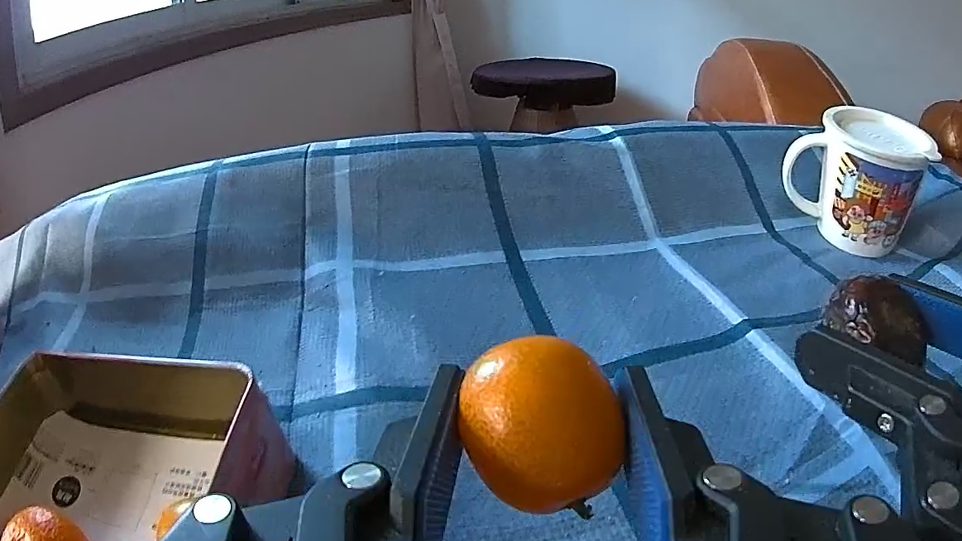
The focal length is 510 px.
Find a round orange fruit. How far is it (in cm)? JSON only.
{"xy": [542, 430], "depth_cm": 9.4}
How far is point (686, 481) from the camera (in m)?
0.078
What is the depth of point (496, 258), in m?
0.317
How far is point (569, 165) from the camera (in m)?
0.370
